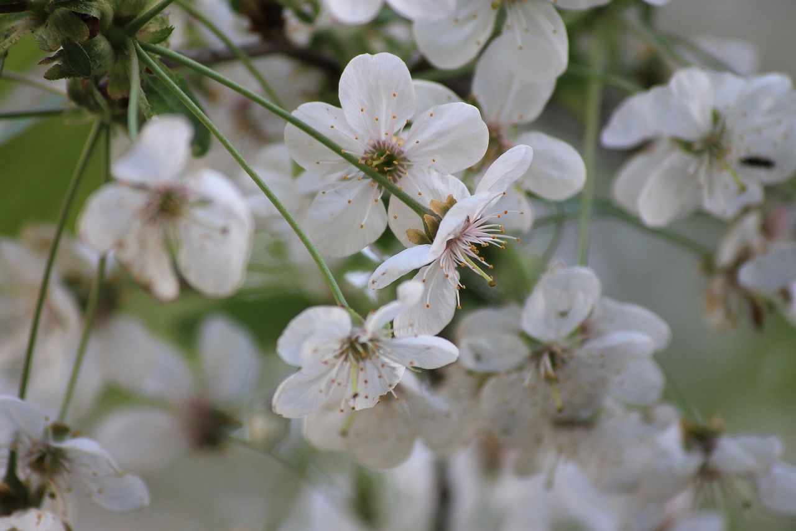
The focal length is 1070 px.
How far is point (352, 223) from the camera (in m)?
0.137
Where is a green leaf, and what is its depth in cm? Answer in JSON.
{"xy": [176, 107], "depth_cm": 13.7}
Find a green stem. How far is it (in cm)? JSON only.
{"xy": [291, 121], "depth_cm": 12.8}
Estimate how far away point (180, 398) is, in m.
0.203
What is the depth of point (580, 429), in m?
0.165
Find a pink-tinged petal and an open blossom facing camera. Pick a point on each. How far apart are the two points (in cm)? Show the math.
Pink-tinged petal: pixel (215, 235), depth ≈ 15.3 cm
Open blossom facing camera: pixel (377, 147), depth ≈ 13.8 cm
Difference across the image ≈ 2.6 cm
Depth difference = 15.3 − 13.8 = 1.5 cm
Distance = √(difference across the image² + depth difference²) = √(2.6² + 1.5²) = 3.0 cm
